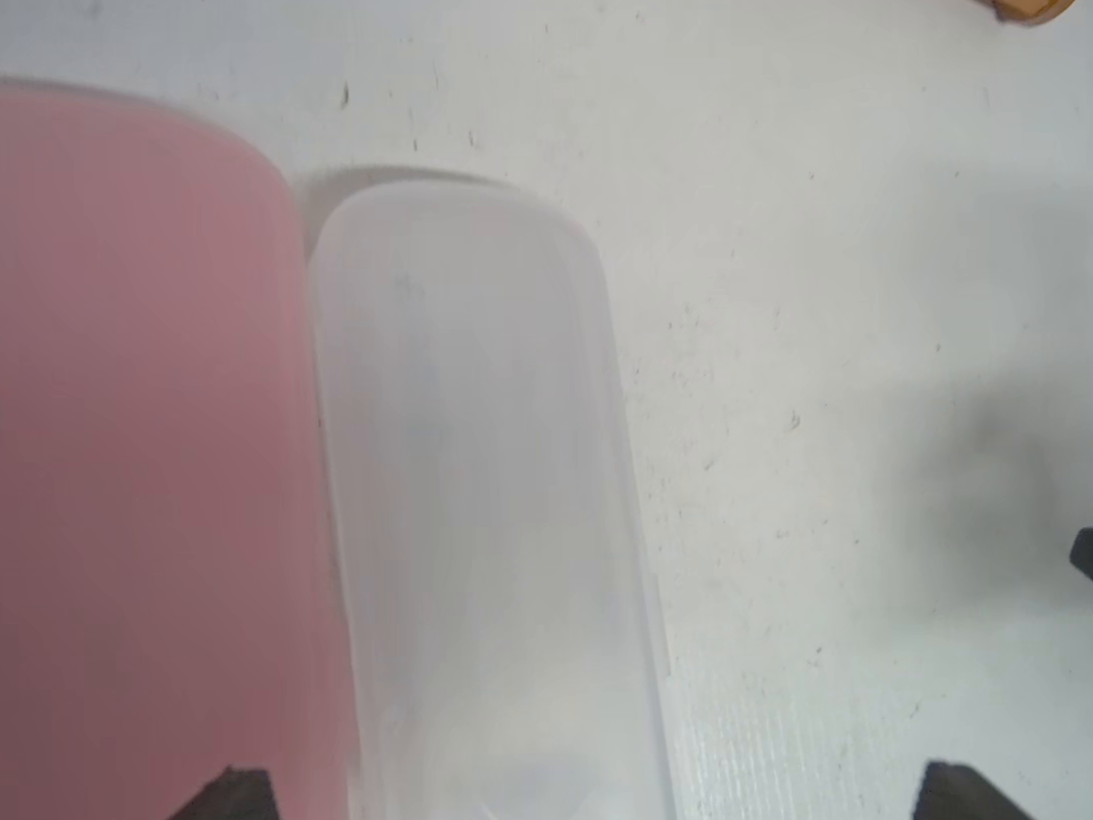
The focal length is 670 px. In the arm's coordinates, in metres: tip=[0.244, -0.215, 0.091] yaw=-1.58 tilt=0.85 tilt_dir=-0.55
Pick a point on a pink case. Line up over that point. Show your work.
Pink case: at (35, 628)
Spot straight below the gripper: (401, 700)
Error right in the picture ≈ -0.069 m
Error up in the picture ≈ 0.017 m
Picture right, in the arm's axes = (cos(yaw), sin(yaw)) = (cos(-1.58), sin(-1.58)) = (-0.009, -1.000)
Picture up, in the arm's axes = (-sin(yaw), cos(yaw)) = (1.000, -0.009)
Move = error right × picture right + error up × picture up = -0.069 × (-0.009, -1.000) + 0.017 × (1.000, -0.009) = (0.018, 0.069) m
Target = tip + move = (0.244, -0.215) + (0.018, 0.069) = (0.262, -0.146) m
Distance to move = √(0.018² + 0.069²) = 0.071 m
Lined up before the move (within 0.02 m)? 0.071 ≥ 0.02, so no
